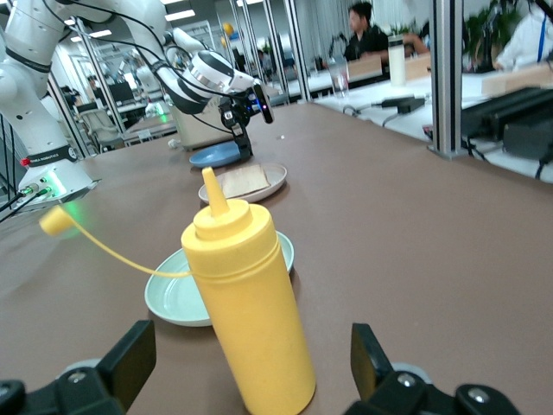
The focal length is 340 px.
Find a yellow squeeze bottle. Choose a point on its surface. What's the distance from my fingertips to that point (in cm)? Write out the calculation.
Where the fingertips would meet: at (256, 330), depth ≈ 16.4 cm
Yellow squeeze bottle: at (231, 245), depth ≈ 19.1 cm
Forward = object depth - fingertip depth = 19.1 - 16.4 = 2.7 cm
Right of the fingertips ≈ -1.6 cm
Down from the fingertips ≈ -3.9 cm
Straight-line distance = √(forward² + right² + down²) = √(2.7² + (-1.6)² + (-3.9)²) = 5.0 cm
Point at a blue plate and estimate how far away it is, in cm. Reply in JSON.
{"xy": [225, 153], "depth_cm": 105.5}
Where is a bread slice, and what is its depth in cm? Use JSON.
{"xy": [244, 181], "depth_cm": 75.4}
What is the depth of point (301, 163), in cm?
83.2
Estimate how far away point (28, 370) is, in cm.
37.4
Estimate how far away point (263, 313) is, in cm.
21.4
